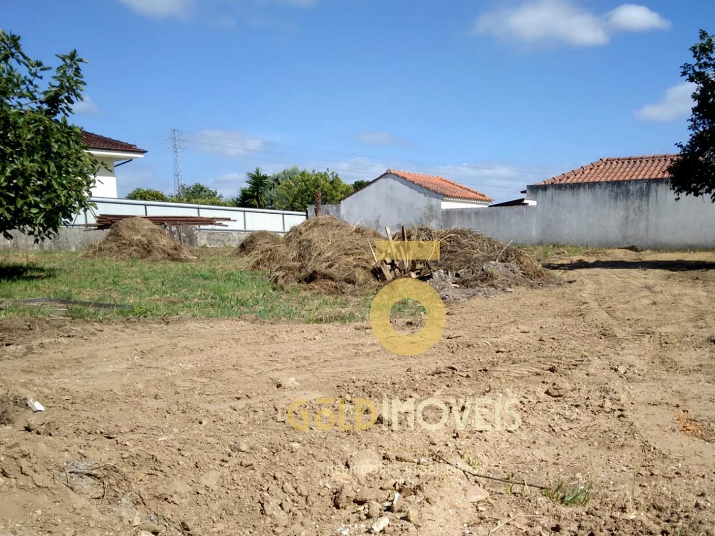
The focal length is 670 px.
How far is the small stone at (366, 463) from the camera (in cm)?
448.0
